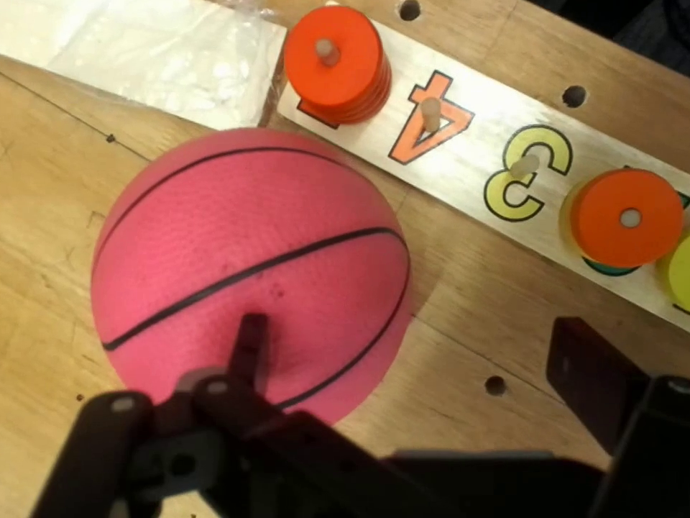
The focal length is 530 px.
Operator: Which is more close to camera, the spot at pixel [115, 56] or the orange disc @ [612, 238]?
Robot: The orange disc @ [612, 238].
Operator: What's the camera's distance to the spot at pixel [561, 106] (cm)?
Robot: 23.6 cm.
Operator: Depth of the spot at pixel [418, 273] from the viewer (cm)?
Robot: 25.1 cm.
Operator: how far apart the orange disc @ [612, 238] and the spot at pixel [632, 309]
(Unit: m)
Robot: 0.051 m.
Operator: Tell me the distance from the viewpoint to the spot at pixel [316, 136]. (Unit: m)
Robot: 0.248 m.
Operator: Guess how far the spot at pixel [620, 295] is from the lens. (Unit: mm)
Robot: 227 mm.
